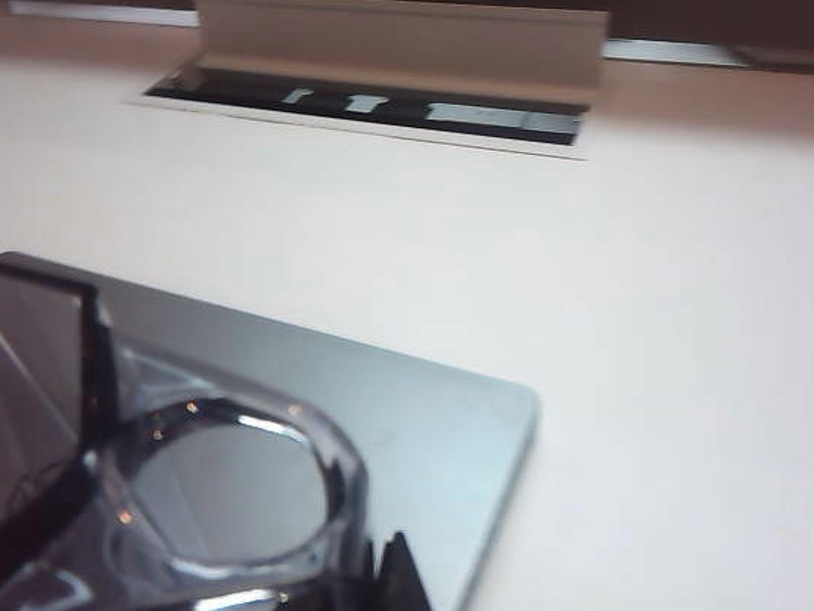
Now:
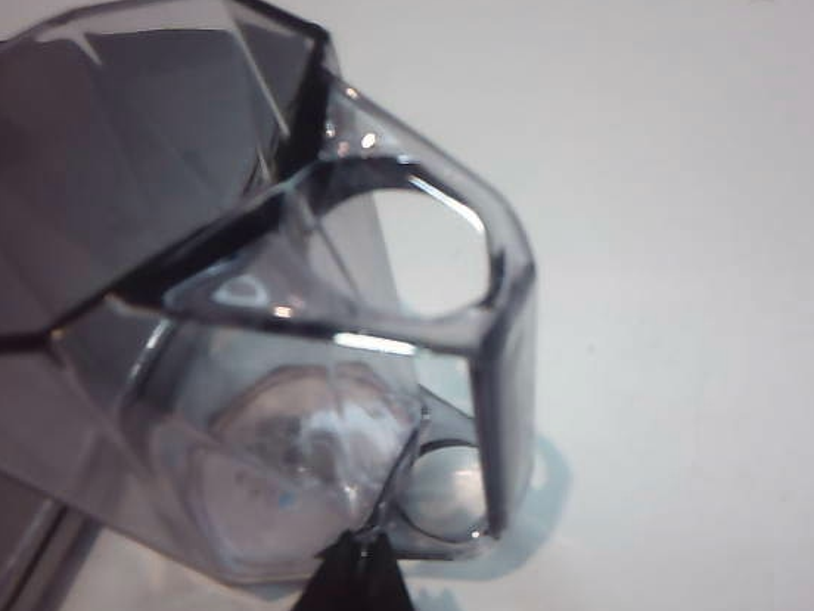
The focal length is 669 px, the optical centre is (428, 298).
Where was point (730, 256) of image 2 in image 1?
out of view
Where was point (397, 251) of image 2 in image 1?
out of view
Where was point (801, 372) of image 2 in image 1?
out of view
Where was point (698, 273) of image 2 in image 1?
out of view
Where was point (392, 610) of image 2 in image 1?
on the gripper
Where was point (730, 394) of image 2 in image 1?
out of view
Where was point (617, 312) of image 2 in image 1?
out of view
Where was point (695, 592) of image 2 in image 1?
out of view
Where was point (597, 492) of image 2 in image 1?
out of view
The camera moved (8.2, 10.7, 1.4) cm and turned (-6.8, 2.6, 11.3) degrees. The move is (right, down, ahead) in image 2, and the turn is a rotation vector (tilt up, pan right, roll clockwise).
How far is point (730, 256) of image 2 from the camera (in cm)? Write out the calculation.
In image 1: out of view, so can't triangulate
Depth by eye: about 18.9 cm
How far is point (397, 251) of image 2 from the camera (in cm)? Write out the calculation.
In image 1: out of view, so can't triangulate
Depth by eye: about 21.5 cm
